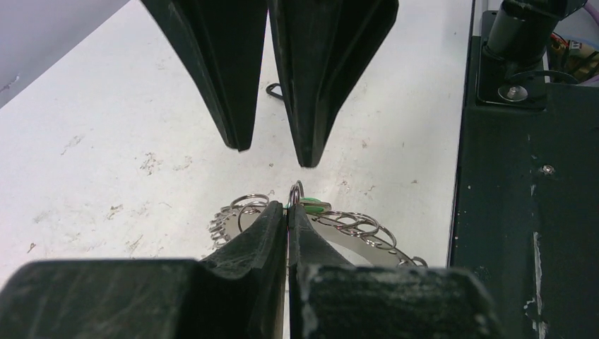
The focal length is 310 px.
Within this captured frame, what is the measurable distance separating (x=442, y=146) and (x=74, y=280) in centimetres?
35.4

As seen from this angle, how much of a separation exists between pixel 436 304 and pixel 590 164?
0.374m

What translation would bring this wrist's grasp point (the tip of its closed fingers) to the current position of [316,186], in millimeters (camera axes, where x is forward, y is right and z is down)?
(178, 25, -3)

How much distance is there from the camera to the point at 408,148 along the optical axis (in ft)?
1.109

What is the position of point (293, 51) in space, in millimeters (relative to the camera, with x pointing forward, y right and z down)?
(100, -1, -40)

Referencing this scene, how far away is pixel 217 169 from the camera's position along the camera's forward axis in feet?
1.185

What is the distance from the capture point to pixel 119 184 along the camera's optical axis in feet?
1.220

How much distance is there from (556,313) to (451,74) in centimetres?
28.9

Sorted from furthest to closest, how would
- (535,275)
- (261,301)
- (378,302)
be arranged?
(535,275) → (261,301) → (378,302)

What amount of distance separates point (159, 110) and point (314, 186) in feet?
0.888

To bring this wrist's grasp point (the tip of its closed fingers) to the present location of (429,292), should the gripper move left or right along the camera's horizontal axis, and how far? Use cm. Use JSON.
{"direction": "right", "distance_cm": 1.9}

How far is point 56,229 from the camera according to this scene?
1.137 ft

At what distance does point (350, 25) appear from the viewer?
110 mm

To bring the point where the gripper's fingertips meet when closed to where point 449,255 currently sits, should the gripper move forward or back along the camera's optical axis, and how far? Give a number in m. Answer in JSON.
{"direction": "forward", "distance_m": 0.117}

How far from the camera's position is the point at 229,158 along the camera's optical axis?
36.8cm

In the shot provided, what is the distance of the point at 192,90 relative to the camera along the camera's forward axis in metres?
0.460

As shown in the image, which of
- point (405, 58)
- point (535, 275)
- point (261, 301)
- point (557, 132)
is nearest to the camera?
point (261, 301)

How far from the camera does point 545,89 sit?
1.143 ft

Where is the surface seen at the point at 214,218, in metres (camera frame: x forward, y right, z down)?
(0.322, -0.088, 0.048)

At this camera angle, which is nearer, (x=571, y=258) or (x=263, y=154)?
(x=571, y=258)

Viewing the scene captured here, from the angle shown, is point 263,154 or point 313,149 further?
point 263,154

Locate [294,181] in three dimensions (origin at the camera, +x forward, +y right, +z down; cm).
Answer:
(33.5, -0.3, 0.9)

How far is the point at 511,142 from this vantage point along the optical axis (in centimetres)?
32.0

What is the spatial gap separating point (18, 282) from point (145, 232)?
12.83 inches

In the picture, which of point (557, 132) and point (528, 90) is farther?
point (528, 90)

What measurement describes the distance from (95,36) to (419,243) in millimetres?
710

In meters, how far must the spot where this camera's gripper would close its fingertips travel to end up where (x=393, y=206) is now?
0.182
